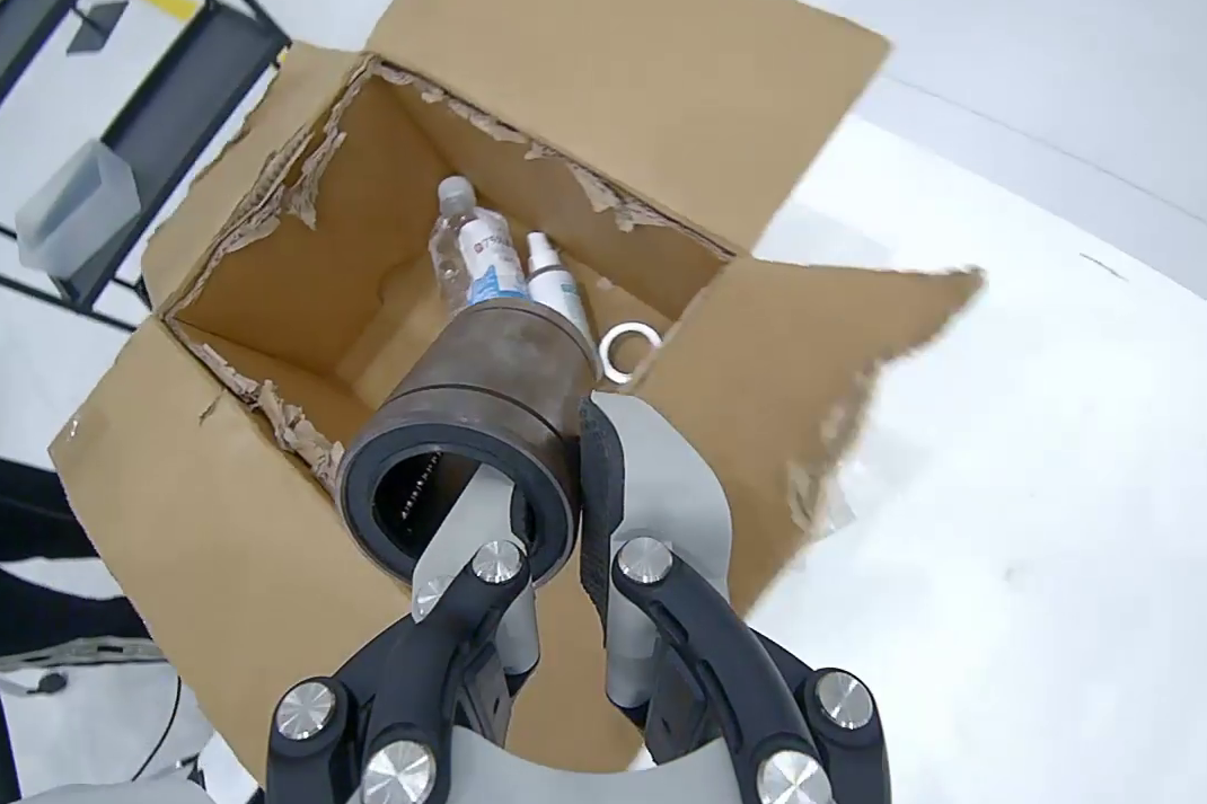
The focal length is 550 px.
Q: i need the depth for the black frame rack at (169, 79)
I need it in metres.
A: 1.21 metres.
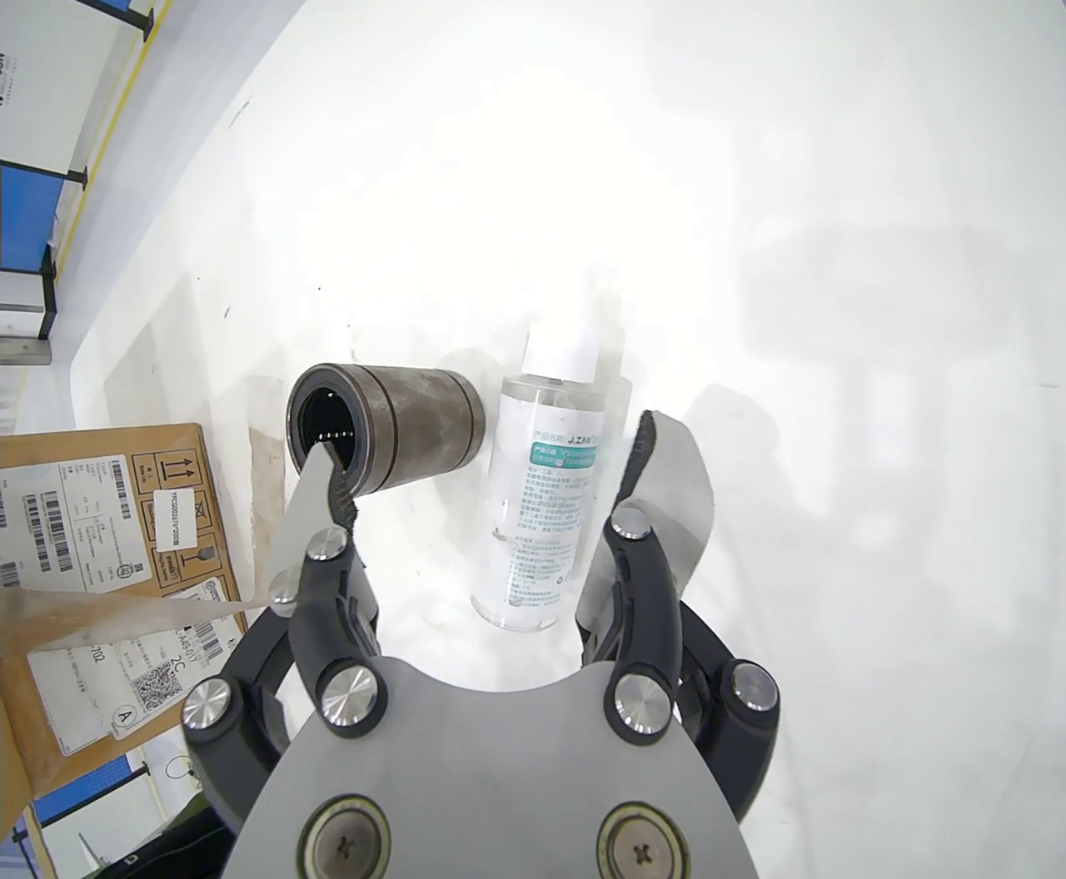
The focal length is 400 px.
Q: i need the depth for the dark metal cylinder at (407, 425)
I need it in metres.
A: 0.15 metres.
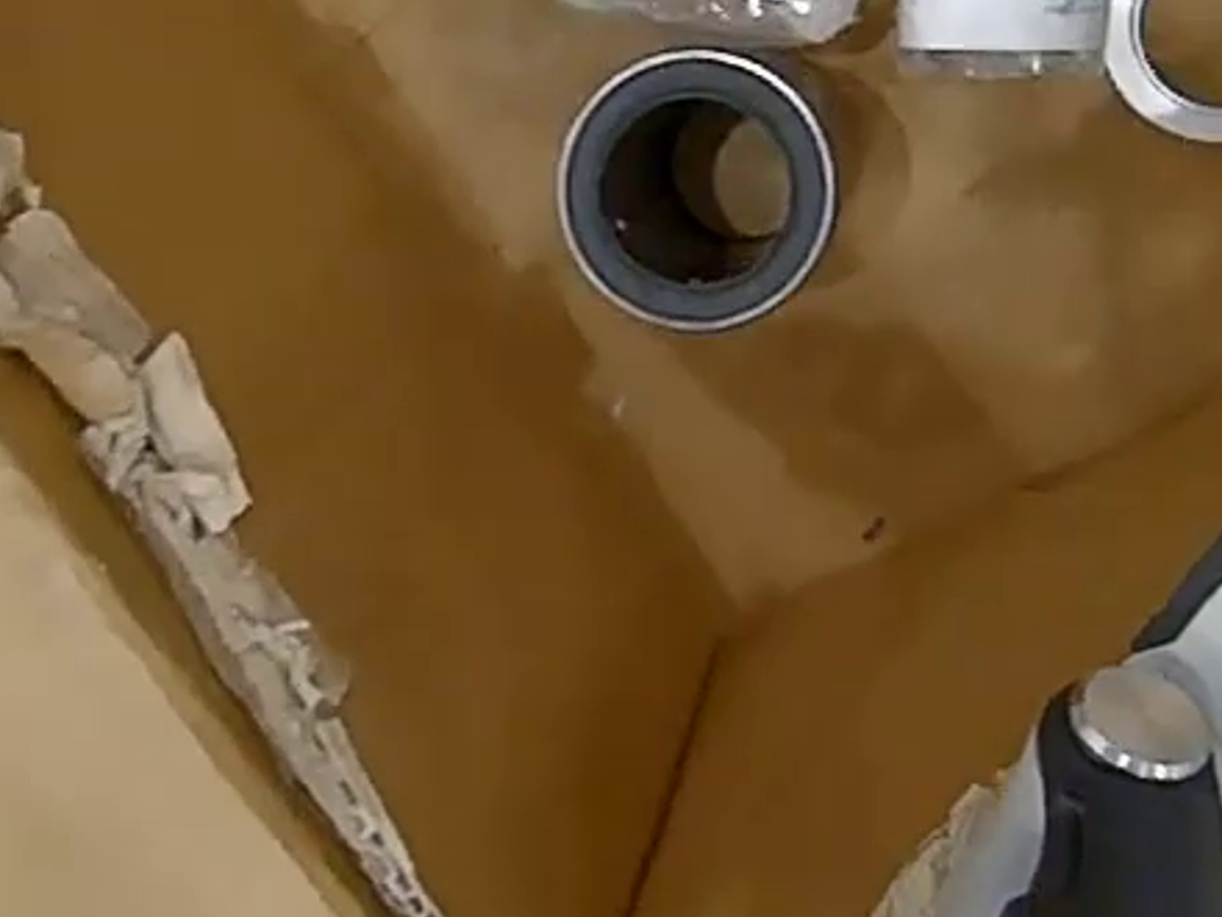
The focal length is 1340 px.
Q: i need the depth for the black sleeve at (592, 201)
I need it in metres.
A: 0.25 metres.
